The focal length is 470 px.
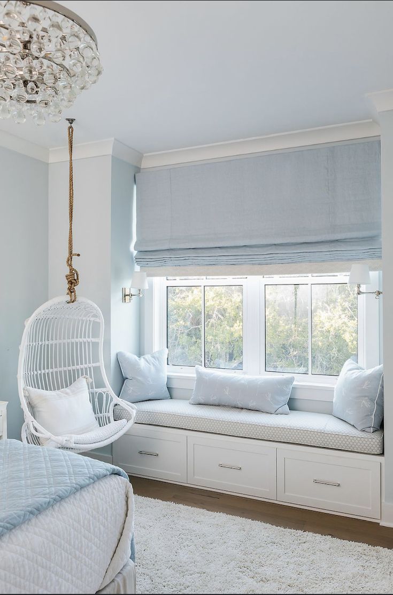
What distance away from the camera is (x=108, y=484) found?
2.20 m

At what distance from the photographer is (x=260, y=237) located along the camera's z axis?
3.71 metres

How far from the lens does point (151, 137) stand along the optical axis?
3.71 metres

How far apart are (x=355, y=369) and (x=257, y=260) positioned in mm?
1123

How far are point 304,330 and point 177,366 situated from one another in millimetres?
1214

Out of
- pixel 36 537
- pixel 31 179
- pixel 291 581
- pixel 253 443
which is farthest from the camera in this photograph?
pixel 31 179

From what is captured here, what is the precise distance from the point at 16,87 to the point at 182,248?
86.9 inches

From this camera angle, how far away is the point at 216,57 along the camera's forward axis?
244 centimetres

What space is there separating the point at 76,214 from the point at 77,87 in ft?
6.70

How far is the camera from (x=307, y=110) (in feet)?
10.3

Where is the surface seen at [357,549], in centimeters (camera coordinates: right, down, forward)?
(90, 140, 259)

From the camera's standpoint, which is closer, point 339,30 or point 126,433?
point 339,30

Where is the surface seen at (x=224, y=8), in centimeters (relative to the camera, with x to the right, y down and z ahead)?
(12, -125, 201)

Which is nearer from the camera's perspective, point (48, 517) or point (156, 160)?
point (48, 517)

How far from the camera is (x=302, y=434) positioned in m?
3.17

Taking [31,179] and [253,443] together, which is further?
[31,179]

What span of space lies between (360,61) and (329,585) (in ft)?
8.50

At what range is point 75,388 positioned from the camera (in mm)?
3500

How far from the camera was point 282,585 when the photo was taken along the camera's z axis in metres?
2.13

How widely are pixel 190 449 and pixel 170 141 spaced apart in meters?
2.45

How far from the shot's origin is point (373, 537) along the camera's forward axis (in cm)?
276

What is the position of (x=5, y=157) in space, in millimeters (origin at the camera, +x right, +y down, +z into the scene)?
(-1492, -1092, 3631)

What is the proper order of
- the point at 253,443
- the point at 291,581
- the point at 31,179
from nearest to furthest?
the point at 291,581, the point at 253,443, the point at 31,179
